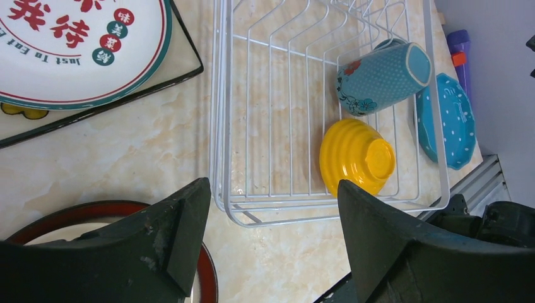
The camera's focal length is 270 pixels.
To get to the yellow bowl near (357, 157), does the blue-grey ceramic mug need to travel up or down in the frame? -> Down.
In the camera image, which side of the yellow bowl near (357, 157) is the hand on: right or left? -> Left.
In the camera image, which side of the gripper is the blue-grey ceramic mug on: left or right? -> Right.
